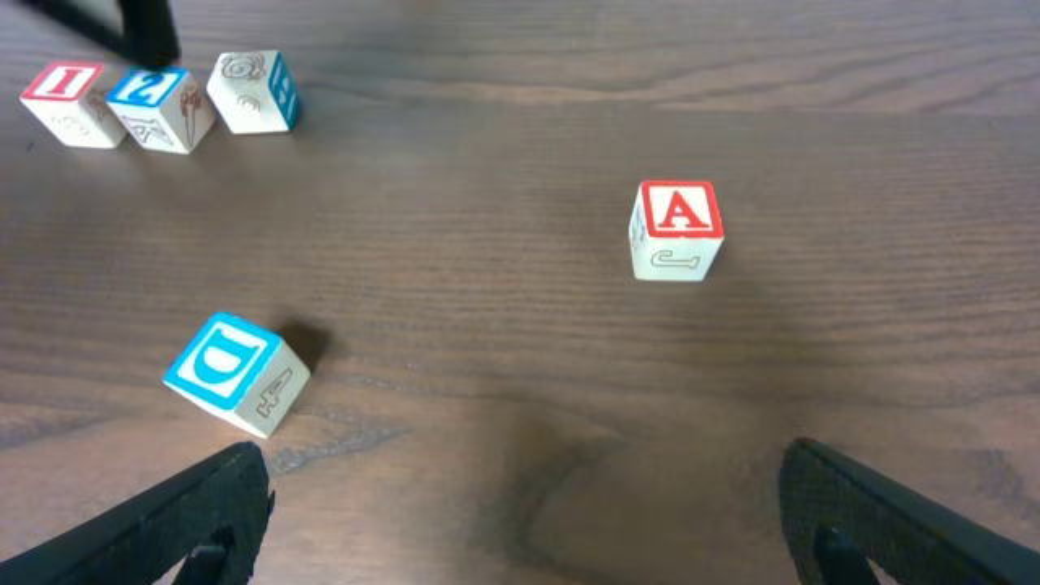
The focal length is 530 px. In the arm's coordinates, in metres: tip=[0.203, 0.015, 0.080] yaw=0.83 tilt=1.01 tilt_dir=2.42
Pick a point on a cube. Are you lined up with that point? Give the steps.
Cube: pixel (62, 98)
Where the gripper would land if lowered straight down: (522, 552)
Error right in the picture ≈ -0.221 m
Error up in the picture ≈ 0.190 m
Picture right, in the arm's axes = (cos(yaw), sin(yaw)) = (cos(0.83), sin(0.83)) = (0.675, 0.738)
Picture up, in the arm's axes = (-sin(yaw), cos(yaw)) = (-0.738, 0.675)
Move = error right * picture right + error up * picture up = -0.221 * (0.675, 0.738) + 0.190 * (-0.738, 0.675) = (-0.289, -0.035) m
Goal = tip + move = (0.203, 0.015) + (-0.289, -0.035) = (-0.086, -0.020) m
Length of the move = sqrt((-0.289)^2 + (-0.035)^2) = 0.291 m
Lined up (within 0.02 m)? 0.291 >= 0.02, so no
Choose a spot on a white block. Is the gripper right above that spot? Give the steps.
White block: pixel (251, 86)
Where the gripper would land if lowered straight down: (522, 552)
Error right in the picture ≈ -0.131 m
Error up in the picture ≈ 0.196 m
Picture right, in the arm's axes = (cos(yaw), sin(yaw)) = (cos(0.83), sin(0.83)) = (0.675, 0.738)
Picture up, in the arm's axes = (-sin(yaw), cos(yaw)) = (-0.738, 0.675)
Move = error right * picture right + error up * picture up = -0.131 * (0.675, 0.738) + 0.196 * (-0.738, 0.675) = (-0.233, 0.036) m
Goal = tip + move = (0.203, 0.015) + (-0.233, 0.036) = (-0.030, 0.051) m
Length of the move = sqrt((-0.233)^2 + 0.036^2) = 0.236 m
Lined up (within 0.02 m)? 0.236 >= 0.02, so no
